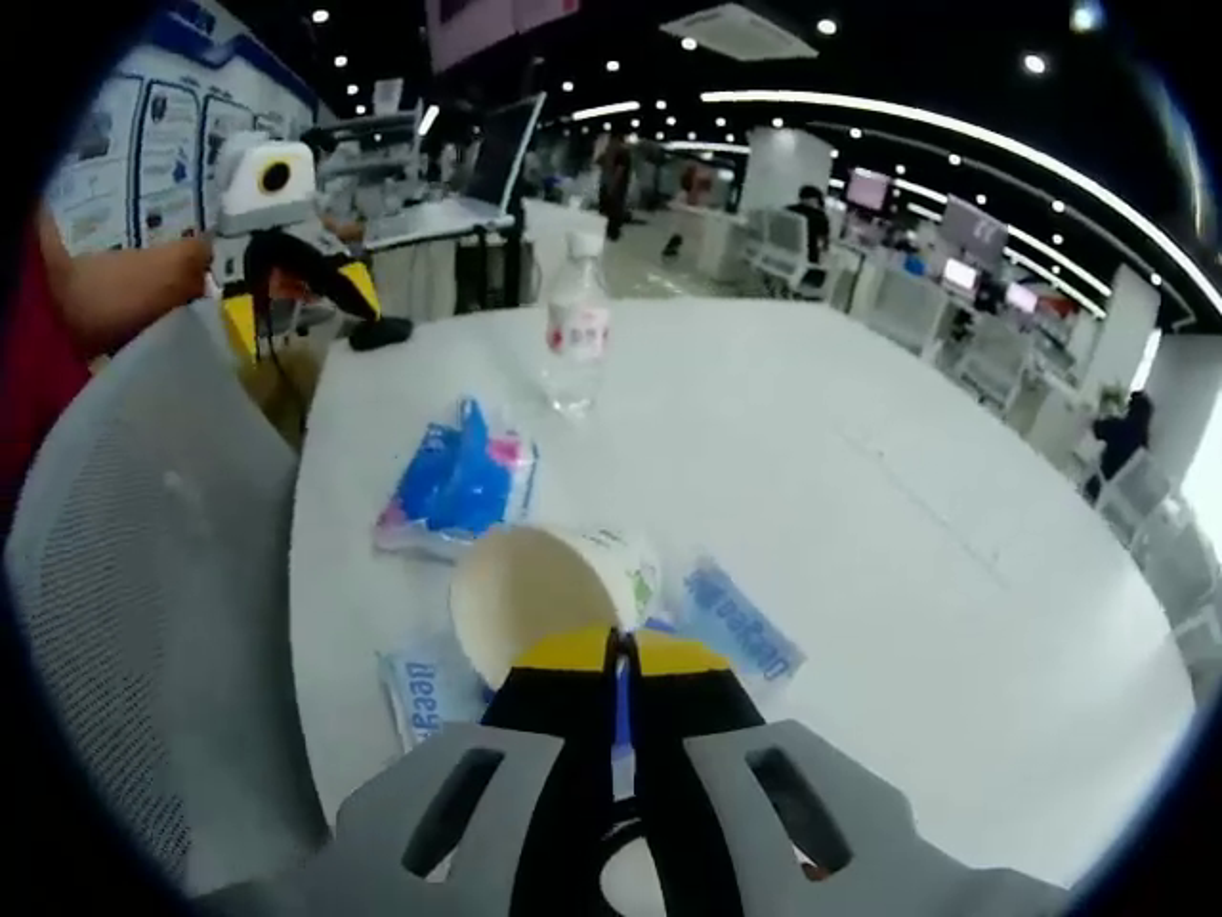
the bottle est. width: 5 centimetres
